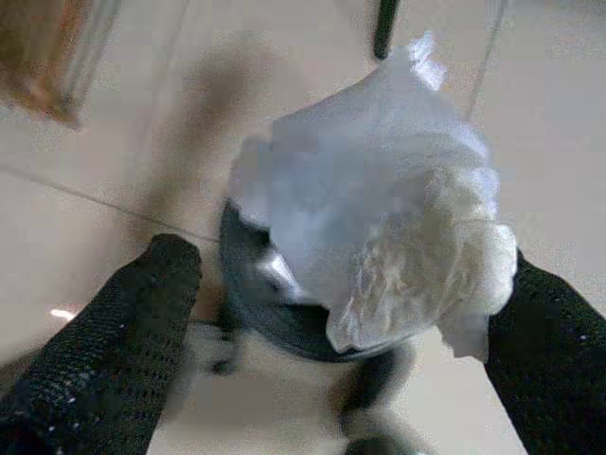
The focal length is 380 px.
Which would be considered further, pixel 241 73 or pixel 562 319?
pixel 241 73

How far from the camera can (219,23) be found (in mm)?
686

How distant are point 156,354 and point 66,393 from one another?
0.019m

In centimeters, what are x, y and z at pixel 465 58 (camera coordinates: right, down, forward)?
(27.6, -27.4, 63.7)

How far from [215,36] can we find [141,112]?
191 mm

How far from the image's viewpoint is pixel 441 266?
7.7 cm

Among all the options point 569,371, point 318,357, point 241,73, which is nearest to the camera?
point 569,371

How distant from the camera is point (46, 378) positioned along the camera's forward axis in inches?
2.23

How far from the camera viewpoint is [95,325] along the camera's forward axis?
0.063 meters

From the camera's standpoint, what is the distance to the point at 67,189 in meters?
0.697

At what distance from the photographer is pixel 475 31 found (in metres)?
0.637

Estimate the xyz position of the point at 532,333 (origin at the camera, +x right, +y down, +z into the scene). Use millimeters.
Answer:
(42, 20, 69)

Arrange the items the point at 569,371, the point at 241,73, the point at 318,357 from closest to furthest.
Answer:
the point at 569,371
the point at 318,357
the point at 241,73

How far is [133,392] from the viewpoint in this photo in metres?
0.065

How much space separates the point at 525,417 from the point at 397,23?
2.301 feet

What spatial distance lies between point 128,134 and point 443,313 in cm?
72.4

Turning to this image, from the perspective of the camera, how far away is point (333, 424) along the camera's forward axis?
605 millimetres

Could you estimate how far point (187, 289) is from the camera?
0.089m

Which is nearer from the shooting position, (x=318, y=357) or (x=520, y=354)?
(x=520, y=354)

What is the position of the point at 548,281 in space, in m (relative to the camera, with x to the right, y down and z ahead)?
(0.047, 0.011, 0.071)

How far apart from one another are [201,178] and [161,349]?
2.035 ft

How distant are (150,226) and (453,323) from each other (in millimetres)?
669

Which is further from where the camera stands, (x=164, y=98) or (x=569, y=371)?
(x=164, y=98)
